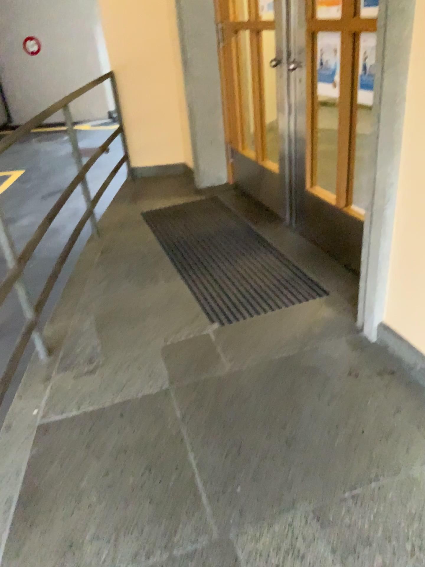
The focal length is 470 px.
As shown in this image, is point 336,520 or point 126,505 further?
point 126,505

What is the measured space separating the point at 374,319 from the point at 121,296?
4.35 ft

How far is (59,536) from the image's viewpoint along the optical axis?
4.63 feet

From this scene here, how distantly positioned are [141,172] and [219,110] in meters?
1.07

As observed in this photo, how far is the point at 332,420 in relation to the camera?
1.70 metres

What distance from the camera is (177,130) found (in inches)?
171

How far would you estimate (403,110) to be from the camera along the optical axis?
158cm

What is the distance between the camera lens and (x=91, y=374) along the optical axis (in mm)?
2064

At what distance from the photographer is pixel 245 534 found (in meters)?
1.37

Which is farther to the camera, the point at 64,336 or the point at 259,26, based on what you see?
the point at 259,26

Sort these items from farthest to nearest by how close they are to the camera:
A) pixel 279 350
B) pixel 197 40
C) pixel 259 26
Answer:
pixel 197 40, pixel 259 26, pixel 279 350

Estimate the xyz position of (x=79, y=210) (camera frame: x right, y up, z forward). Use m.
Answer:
(-0.84, 0.43, 3.01)

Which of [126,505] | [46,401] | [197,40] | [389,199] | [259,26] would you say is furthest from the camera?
[197,40]

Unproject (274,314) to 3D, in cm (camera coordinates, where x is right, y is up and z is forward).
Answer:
(31, -18, 231)

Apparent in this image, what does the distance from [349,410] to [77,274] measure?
1832 millimetres

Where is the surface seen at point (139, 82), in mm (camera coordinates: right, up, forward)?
(-633, 1715, 4152)

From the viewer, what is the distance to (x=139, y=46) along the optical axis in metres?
4.03

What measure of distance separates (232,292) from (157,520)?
1.30 m

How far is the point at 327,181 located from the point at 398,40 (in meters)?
2.36

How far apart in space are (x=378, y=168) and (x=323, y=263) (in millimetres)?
1032

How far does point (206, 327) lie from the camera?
2.28 m

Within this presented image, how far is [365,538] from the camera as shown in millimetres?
1323

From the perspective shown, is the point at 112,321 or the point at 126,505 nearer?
the point at 126,505
